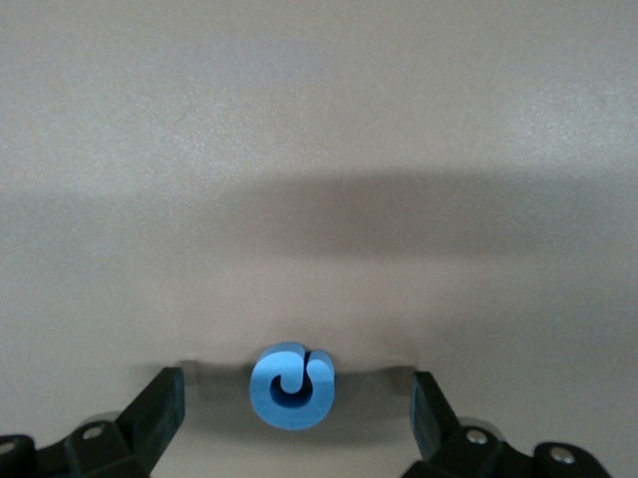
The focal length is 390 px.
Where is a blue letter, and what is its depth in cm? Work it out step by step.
Location: (291, 385)
Opposite edges: (292, 343), (292, 429)
Size in the image = 429 - 343 = 86 px
Real size ≈ 3.3 cm
Distance = focal length · real size / size in the image = 390 · 3.3 / 86 = 15.0 cm
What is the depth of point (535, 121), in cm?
13.2
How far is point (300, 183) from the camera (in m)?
0.14
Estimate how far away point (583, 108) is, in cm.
13.1
